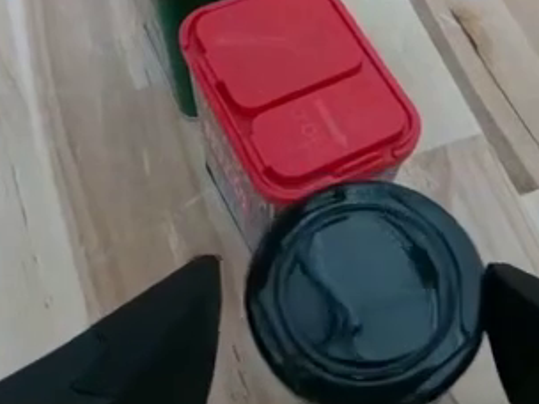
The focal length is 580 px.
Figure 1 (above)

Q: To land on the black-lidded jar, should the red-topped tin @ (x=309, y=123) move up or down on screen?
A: down
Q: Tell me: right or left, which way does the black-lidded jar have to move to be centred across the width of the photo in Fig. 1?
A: left
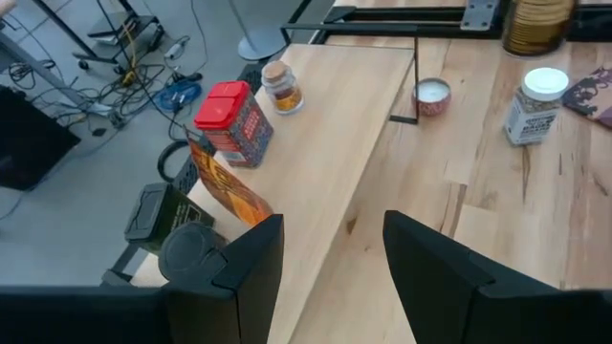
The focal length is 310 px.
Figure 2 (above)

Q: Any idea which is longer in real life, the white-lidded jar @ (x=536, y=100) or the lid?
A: white-lidded jar
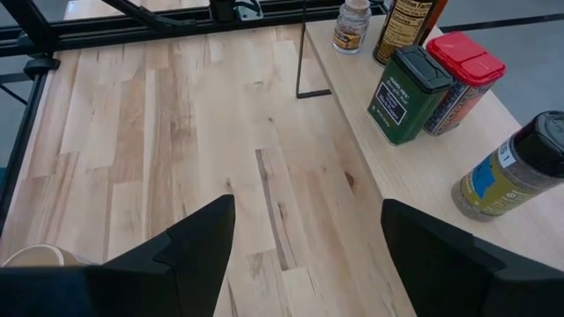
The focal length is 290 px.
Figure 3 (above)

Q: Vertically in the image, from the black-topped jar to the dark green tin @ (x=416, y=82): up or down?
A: up
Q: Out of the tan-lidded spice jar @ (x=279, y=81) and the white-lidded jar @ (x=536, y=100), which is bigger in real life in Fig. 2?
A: white-lidded jar
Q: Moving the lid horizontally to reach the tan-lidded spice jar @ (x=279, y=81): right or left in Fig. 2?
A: left
